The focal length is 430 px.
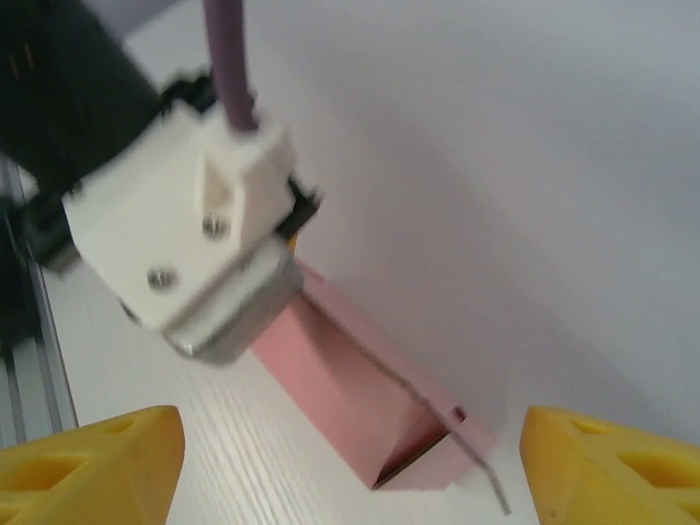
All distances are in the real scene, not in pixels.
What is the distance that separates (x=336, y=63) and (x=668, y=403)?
38.3 cm

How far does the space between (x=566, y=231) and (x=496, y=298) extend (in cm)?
6.6

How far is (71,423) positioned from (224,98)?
12.49 inches

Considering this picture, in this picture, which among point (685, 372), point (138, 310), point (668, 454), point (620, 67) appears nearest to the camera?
point (668, 454)

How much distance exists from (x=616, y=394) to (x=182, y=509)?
26.4 centimetres

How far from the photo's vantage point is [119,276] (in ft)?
0.397

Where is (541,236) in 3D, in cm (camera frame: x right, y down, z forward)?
(12.7, -1.7, 28.2)

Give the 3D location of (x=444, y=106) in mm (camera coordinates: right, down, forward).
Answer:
(79, -130, 356)

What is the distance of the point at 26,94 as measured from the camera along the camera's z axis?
13.2 centimetres

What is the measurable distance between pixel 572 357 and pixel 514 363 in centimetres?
3.2

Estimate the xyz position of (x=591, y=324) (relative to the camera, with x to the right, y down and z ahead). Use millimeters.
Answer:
(142, 37, 250)

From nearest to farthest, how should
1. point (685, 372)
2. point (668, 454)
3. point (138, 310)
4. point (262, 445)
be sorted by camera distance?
point (668, 454), point (138, 310), point (685, 372), point (262, 445)

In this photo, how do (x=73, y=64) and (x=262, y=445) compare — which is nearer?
(x=73, y=64)

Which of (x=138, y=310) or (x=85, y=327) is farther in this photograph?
(x=85, y=327)

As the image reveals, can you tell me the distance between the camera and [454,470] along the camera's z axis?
219mm

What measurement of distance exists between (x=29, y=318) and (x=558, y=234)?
0.430 m

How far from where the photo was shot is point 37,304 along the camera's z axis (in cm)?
38.2

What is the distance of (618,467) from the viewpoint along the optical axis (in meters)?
0.066

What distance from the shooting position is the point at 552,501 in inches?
3.22

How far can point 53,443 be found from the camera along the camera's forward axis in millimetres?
73

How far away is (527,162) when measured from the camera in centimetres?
31.0

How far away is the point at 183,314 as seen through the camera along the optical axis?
0.119m

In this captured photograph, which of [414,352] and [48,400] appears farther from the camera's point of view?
[48,400]
